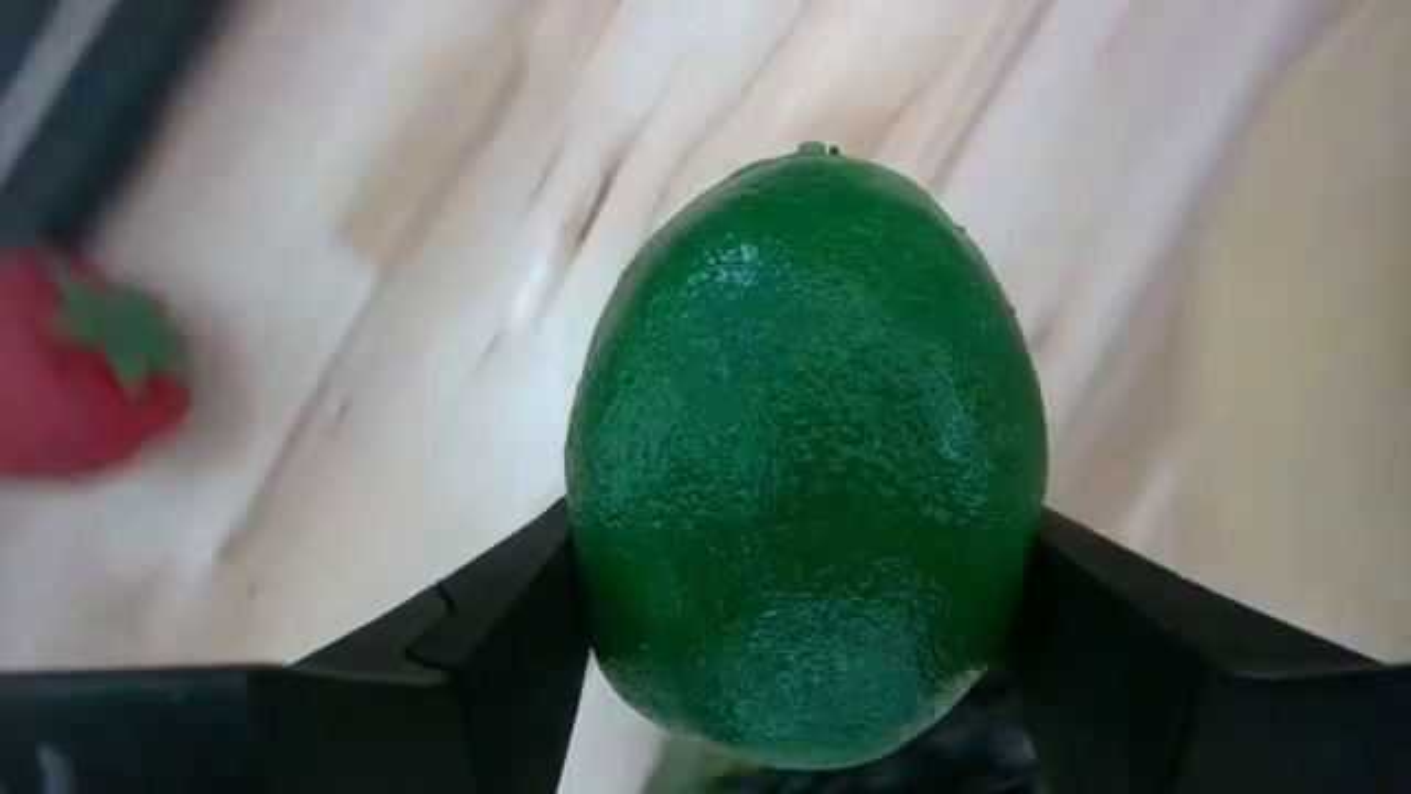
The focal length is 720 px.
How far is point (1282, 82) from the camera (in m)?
0.243
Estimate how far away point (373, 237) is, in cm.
24.7
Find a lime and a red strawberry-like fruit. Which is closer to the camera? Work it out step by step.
Lime: pixel (805, 451), depth ≈ 8.0 cm
Red strawberry-like fruit: pixel (82, 398), depth ≈ 19.1 cm
Compare the depths: 8.0 < 19.1
Closer to the camera: lime
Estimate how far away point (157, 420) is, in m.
0.217
